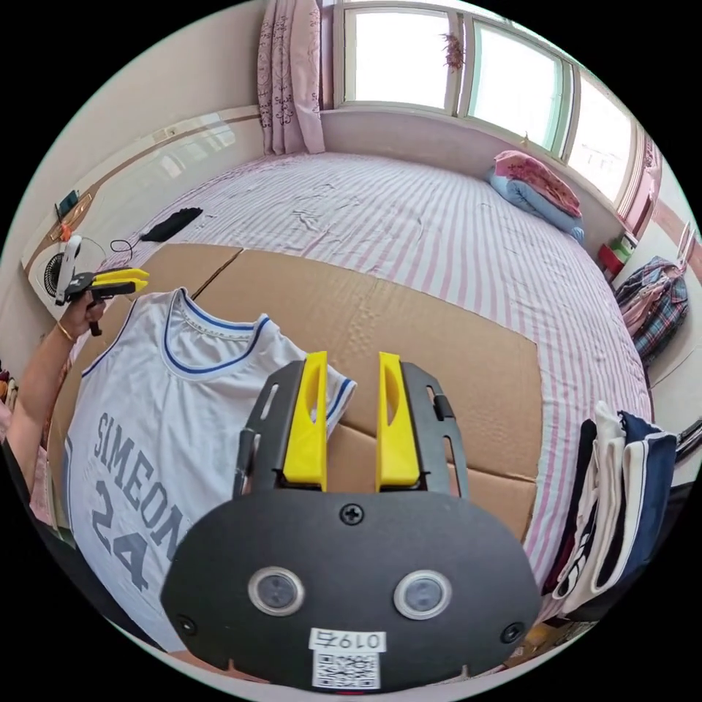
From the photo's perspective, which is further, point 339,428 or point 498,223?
point 498,223

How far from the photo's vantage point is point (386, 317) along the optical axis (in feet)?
0.959

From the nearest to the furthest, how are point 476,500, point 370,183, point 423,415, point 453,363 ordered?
point 423,415 → point 476,500 → point 453,363 → point 370,183

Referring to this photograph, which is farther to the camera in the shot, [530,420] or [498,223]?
[498,223]

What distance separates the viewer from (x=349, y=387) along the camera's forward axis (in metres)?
0.225

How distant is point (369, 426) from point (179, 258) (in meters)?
0.635

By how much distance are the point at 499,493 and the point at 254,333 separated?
1.257ft

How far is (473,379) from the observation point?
9.81 inches

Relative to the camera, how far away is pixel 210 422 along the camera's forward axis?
212mm

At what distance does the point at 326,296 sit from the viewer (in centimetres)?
31.0

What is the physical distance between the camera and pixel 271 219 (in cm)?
51.9

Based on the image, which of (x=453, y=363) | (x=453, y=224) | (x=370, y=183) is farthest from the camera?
(x=370, y=183)

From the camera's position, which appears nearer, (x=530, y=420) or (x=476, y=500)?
(x=476, y=500)

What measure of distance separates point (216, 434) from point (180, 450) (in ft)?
0.206

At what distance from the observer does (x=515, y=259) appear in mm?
435

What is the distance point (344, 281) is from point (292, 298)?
89 mm

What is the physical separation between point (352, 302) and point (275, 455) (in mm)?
270

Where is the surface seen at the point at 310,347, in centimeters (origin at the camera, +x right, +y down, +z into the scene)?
(-5.6, -1.3, 26.6)

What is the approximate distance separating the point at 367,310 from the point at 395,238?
0.273m

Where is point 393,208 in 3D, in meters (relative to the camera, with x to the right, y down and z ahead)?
(0.125, -0.465, 0.540)

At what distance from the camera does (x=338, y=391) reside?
225 mm

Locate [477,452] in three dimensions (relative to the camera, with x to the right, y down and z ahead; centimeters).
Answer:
(14.8, 11.3, 20.5)

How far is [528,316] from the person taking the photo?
0.331 metres
